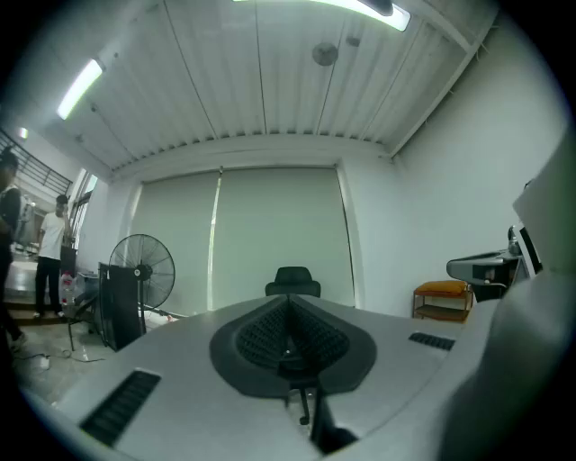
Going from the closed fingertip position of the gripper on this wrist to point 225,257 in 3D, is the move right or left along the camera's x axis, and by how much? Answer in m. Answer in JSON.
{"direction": "left", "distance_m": 0.816}

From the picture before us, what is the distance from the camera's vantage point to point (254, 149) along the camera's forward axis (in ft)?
6.025

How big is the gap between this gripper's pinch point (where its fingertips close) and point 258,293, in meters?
1.663

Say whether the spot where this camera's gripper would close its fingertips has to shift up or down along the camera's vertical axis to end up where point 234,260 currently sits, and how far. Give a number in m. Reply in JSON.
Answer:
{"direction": "down", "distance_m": 0.362}

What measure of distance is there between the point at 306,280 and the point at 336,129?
2.219m

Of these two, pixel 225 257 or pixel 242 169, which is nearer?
pixel 225 257

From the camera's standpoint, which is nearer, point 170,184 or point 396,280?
point 396,280

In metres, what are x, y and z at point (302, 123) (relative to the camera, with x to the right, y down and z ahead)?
(0.221, -1.541, 1.712)

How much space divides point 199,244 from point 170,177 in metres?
1.508

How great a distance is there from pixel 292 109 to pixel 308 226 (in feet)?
5.307

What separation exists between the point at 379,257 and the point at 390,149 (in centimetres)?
196.5

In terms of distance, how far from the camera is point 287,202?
1.892m

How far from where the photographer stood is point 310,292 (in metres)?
1.320

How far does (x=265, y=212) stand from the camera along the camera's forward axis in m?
1.835

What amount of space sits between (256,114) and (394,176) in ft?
7.786

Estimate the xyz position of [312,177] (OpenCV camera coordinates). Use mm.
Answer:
(387, -787, 2028)

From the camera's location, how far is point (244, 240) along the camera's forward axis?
5.643 feet

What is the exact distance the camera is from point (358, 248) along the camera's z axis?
1.571 meters

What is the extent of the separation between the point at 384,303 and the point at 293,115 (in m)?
2.755

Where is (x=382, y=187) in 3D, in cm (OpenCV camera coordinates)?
(144.2, -62.1, 179.8)

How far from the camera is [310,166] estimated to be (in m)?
2.070

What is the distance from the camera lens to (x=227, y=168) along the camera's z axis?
2001mm

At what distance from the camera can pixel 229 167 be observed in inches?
78.44

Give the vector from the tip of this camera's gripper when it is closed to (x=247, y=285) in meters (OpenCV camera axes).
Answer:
(-0.501, 0.660, 1.459)
